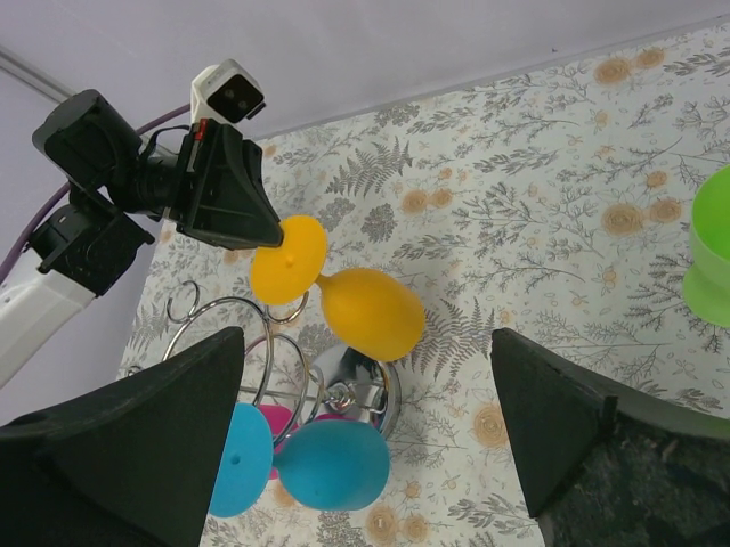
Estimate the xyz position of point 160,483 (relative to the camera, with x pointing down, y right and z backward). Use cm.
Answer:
(4.2, -4.3, -9.0)

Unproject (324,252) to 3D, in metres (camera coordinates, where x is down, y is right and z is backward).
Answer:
(-0.019, -0.032, -0.326)

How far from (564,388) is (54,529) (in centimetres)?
9.2

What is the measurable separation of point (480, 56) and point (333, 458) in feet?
1.84

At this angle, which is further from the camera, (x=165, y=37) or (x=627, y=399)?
(x=165, y=37)

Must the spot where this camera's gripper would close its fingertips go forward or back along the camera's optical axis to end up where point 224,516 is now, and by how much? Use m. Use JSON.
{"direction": "forward", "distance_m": 0.148}

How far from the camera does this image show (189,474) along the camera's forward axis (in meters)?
0.10

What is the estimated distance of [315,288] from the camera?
2.218ft

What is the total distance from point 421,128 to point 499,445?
45.5 centimetres

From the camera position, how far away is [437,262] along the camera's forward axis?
0.58 meters

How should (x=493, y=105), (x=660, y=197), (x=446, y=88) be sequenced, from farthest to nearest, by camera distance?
(x=446, y=88) → (x=493, y=105) → (x=660, y=197)

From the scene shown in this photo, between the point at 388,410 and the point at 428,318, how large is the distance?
123mm

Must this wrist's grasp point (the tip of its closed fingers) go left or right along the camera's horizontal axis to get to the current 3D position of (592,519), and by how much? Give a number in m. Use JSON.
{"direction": "right", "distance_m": 0.042}

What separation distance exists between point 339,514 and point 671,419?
0.54 metres

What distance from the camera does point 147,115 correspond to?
0.88 meters

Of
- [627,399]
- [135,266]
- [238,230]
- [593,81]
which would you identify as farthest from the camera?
[135,266]

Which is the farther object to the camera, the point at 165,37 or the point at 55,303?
the point at 165,37

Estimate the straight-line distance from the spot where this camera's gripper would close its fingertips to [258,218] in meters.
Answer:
0.24

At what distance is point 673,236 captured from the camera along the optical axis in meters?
0.45

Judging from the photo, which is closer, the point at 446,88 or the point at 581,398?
the point at 581,398

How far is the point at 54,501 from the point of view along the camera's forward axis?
61 mm

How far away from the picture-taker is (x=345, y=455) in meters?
0.38

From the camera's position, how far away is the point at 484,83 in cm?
64.1

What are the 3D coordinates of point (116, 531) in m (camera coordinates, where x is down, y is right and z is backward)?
(0.044, -0.044, -0.077)

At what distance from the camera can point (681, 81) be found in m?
0.50

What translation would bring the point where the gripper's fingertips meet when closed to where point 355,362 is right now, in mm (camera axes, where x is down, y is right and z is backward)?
(90, -17, -426)

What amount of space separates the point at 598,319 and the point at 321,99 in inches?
22.21
